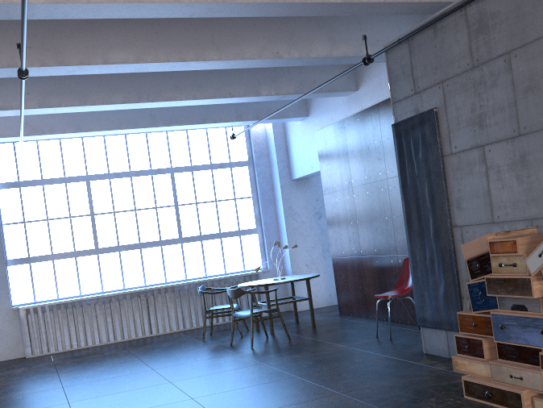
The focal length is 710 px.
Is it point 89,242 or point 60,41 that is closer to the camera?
point 60,41

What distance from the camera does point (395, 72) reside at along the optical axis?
25.0 feet

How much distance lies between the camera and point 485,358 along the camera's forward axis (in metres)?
5.47

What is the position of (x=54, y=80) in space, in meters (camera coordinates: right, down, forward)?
(-2.76, -1.57, 9.30)

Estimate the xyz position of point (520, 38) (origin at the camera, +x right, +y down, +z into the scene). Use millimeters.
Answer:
(2002, -1333, 5744)

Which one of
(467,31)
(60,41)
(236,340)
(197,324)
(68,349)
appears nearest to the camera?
(467,31)

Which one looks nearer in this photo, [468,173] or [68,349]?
[468,173]

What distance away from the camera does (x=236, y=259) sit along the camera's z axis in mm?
13693

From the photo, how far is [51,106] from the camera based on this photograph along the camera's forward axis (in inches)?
365

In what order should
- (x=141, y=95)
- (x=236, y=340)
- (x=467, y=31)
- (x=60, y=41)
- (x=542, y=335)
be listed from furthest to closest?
(x=236, y=340), (x=141, y=95), (x=60, y=41), (x=467, y=31), (x=542, y=335)

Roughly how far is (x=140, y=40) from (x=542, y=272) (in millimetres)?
4909

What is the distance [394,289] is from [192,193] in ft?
17.7

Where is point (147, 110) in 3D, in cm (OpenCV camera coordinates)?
(-199, -150, 1165)

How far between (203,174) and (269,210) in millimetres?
1448

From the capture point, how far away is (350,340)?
30.0ft

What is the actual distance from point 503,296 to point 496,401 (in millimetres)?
809

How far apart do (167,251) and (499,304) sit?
348 inches

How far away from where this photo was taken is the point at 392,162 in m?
9.90

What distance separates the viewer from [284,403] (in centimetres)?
621

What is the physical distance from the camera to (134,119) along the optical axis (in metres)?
11.6

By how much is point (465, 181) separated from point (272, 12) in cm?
235

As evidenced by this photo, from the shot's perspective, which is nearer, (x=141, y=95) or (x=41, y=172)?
(x=141, y=95)

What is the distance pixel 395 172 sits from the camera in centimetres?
984
